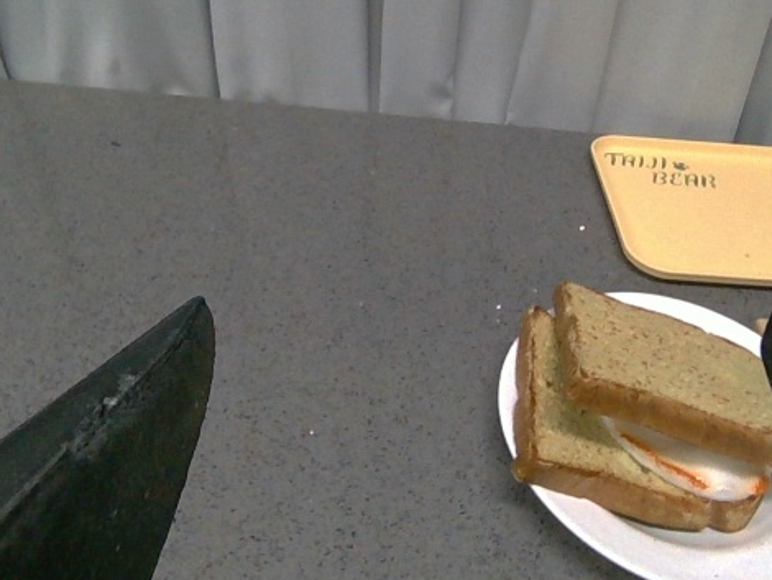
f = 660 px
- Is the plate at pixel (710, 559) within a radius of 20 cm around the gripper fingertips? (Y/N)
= N
